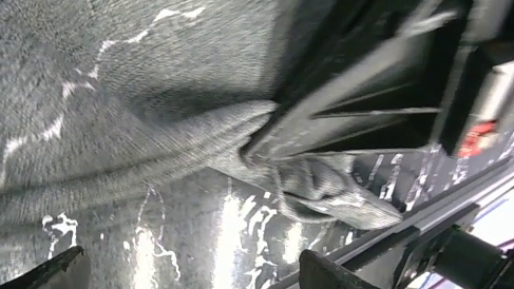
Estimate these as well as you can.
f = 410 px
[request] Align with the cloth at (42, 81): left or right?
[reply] Left.
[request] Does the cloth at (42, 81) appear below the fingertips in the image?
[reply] No.
